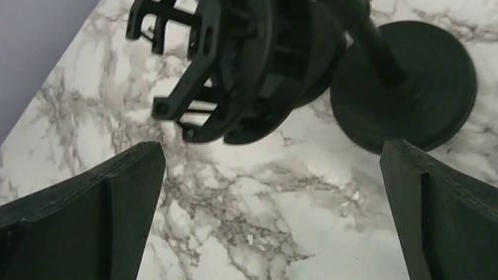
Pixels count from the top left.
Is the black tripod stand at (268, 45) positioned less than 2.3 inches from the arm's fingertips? Yes
